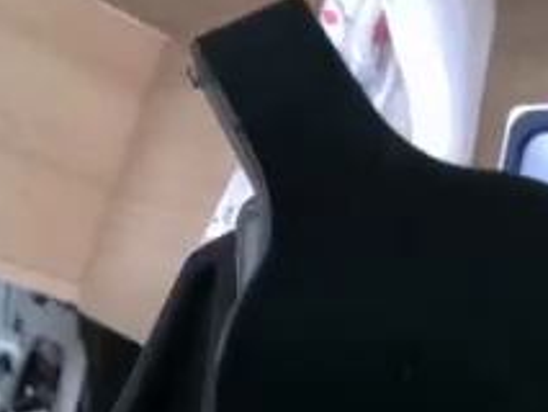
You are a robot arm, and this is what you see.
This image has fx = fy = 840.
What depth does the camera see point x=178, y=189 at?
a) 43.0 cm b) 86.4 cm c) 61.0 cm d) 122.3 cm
b

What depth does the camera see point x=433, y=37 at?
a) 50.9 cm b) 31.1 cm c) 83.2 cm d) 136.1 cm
a

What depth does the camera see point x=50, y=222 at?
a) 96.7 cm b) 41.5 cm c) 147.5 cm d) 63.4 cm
a

